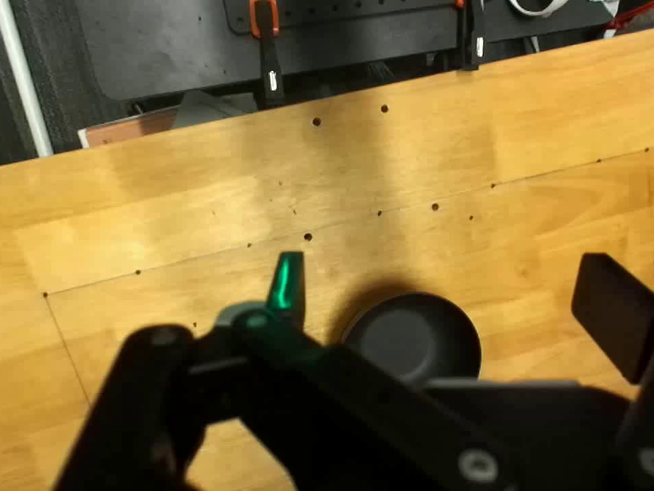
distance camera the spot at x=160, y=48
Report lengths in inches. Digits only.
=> 25.0
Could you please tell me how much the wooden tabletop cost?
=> The photo can't show that.
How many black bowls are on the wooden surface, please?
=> There is one black bowl on the wooden surface.
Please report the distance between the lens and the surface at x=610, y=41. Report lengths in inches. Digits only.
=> 23.9
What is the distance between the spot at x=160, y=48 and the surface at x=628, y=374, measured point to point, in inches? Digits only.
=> 25.4
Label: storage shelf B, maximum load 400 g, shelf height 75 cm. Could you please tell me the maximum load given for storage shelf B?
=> The maximum load for storage shelf B is 400 g.
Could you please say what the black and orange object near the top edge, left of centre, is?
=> A clamp.
